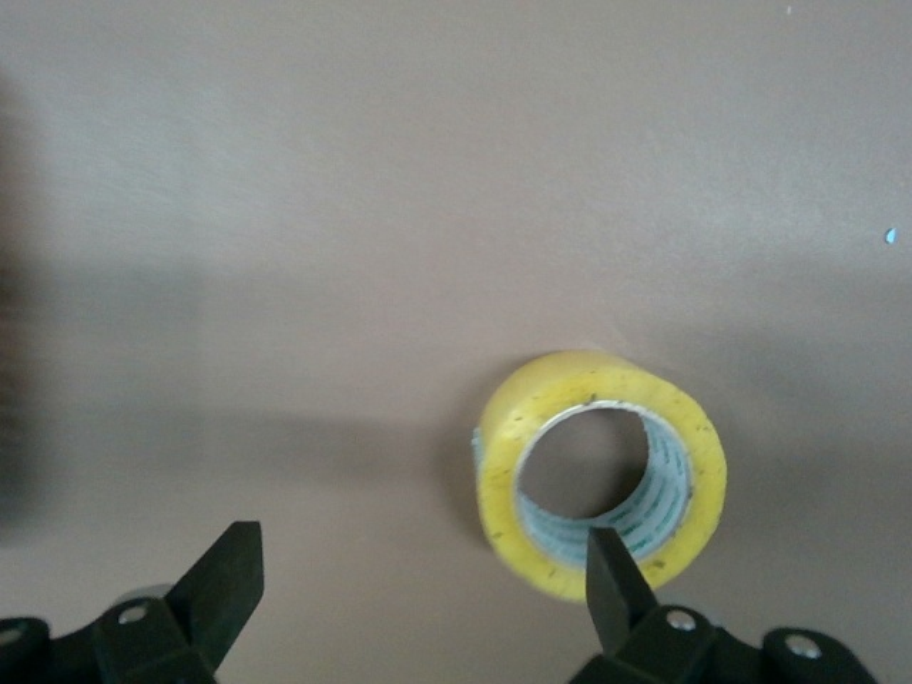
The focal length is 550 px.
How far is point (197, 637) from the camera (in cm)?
11.5
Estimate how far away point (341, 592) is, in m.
0.30
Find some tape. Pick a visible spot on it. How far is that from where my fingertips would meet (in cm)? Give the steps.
Where the fingertips would meet: at (425, 556), depth ~ 16.4 cm
Tape: at (666, 520), depth ~ 25.7 cm
Ahead = object depth - fingertip depth = 25.7 - 16.4 = 9.3 cm
Right of the fingertips ~ 10.7 cm
Down from the fingertips ~ 1.9 cm
Distance = sqrt(ahead**2 + right**2 + down**2) = sqrt(9.3**2 + 10.7**2 + 1.9**2) = 14.3 cm
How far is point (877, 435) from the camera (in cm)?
28.8
